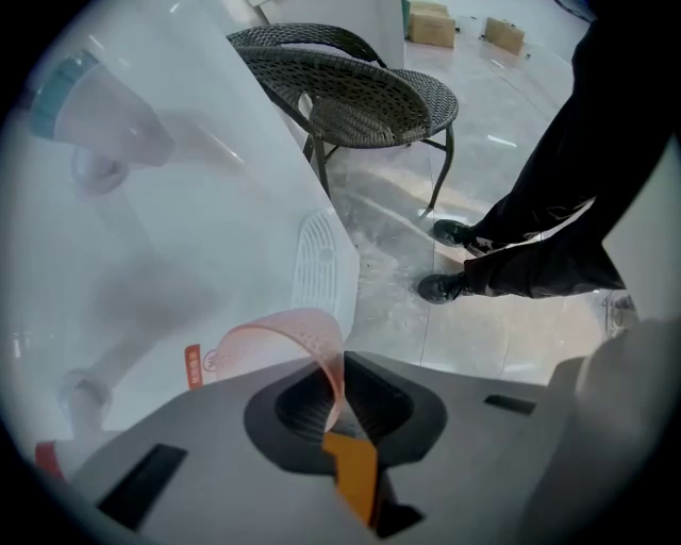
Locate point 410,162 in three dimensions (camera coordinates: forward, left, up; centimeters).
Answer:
(65.8, -34.3, 54.2)

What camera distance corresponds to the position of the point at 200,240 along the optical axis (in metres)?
0.082

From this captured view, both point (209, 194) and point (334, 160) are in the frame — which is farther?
point (334, 160)

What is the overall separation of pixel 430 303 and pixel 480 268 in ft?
0.787

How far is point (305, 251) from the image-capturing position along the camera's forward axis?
20.9 centimetres

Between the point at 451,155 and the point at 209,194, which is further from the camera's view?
the point at 451,155

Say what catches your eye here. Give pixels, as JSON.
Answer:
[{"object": "pink cup", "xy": [279, 346]}, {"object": "dispenser", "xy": [160, 267]}, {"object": "tap", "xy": [97, 150]}]

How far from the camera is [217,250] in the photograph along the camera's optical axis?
0.096 m

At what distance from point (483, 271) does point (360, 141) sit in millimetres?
483

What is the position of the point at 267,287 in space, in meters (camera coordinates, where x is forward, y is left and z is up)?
(0.156, 0.074, -0.015)

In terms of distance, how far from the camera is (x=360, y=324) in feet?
2.088

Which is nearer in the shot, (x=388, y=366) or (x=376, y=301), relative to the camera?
(x=388, y=366)

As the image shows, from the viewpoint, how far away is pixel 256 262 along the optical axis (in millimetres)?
138

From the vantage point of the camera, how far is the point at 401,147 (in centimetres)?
67.4

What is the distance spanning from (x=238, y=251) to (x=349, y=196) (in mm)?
692

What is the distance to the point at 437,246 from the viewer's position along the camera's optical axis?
0.597 meters

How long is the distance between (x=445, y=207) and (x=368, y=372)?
2.532 feet

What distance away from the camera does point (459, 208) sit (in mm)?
591
